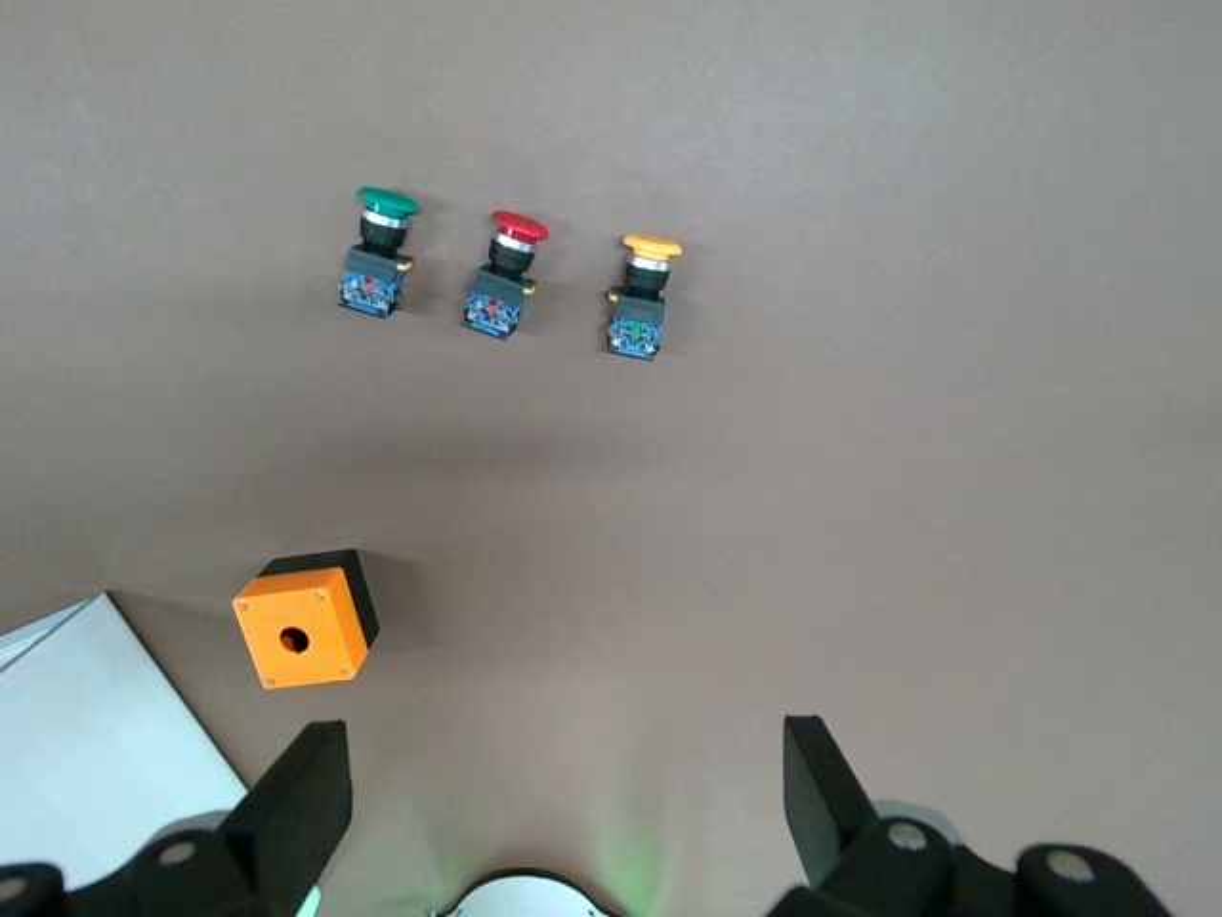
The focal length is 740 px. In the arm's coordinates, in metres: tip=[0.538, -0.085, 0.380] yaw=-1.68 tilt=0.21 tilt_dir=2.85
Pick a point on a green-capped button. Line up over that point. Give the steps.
Green-capped button: pixel (384, 201)
Spot straight below the gripper: (615, 373)
Offset right in the picture ≈ -0.144 m
Offset up in the picture ≈ 0.116 m
Picture right, in the arm's axes = (cos(yaw), sin(yaw)) = (cos(-1.68), sin(-1.68)) = (-0.109, -0.994)
Picture up, in the arm's axes = (-sin(yaw), cos(yaw)) = (0.994, -0.109)
Move = offset right × picture right + offset up × picture up = -0.144 × (-0.109, -0.994) + 0.116 × (0.994, -0.109) = (0.131, 0.130) m
Target = tip + move = (0.538, -0.085) + (0.131, 0.130) = (0.669, 0.045) m
Length of the move = √(0.131² + 0.130²) = 0.185 m
Lined up before moving (within 0.02 m)? 0.185 ≥ 0.02, so no
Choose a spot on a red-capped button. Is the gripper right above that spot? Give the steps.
Red-capped button: pixel (520, 228)
Spot straight below the gripper: (615, 373)
Offset right in the picture ≈ -0.058 m
Offset up in the picture ≈ 0.099 m
Picture right, in the arm's axes = (cos(yaw), sin(yaw)) = (cos(-1.68), sin(-1.68)) = (-0.109, -0.994)
Picture up, in the arm's axes = (-sin(yaw), cos(yaw)) = (0.994, -0.109)
Move = offset right × picture right + offset up × picture up = -0.058 × (-0.109, -0.994) + 0.099 × (0.994, -0.109) = (0.105, 0.047) m
Target = tip + move = (0.538, -0.085) + (0.105, 0.047) = (0.643, -0.038) m
Length of the move = √(0.105² + 0.047²) = 0.115 m
Lined up (within 0.02 m)? 0.115 ≥ 0.02, so no
